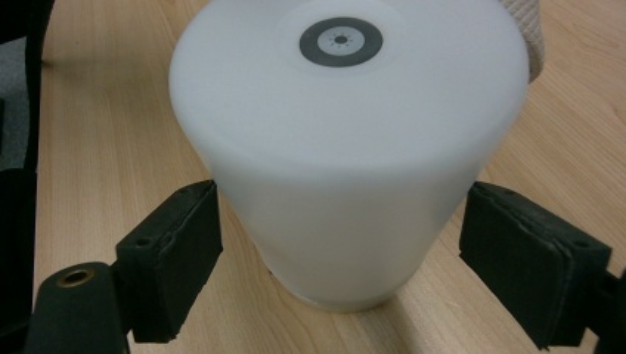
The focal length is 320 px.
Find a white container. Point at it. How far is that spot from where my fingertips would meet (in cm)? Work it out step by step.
Where the fingertips would meet: pixel (337, 195), depth ≈ 11.2 cm
White container: pixel (347, 148), depth ≈ 6.0 cm
Forward = object depth - fingertip depth = 6.0 - 11.2 = -5.2 cm
Right of the fingertips ≈ -0.2 cm
Down from the fingertips ≈ -1.2 cm
Total distance = √(forward² + right² + down²) = √((-5.2)² + (-0.2)² + (-1.2)²) = 5.3 cm
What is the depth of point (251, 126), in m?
0.06
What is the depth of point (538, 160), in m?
0.19
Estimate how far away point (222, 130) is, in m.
0.06
